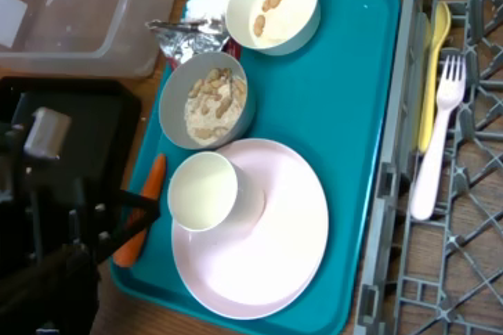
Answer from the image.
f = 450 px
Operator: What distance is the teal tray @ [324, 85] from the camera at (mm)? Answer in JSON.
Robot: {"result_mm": 518}
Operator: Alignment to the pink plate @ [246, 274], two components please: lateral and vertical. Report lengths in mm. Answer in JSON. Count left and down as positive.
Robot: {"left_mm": 64, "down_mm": 290}
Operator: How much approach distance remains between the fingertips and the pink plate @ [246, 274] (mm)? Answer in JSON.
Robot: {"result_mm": 285}
